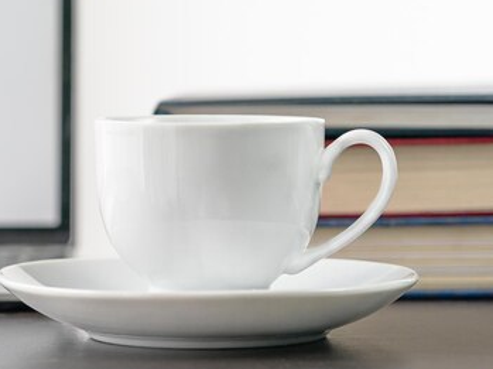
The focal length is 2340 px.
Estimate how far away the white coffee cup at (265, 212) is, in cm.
86.7
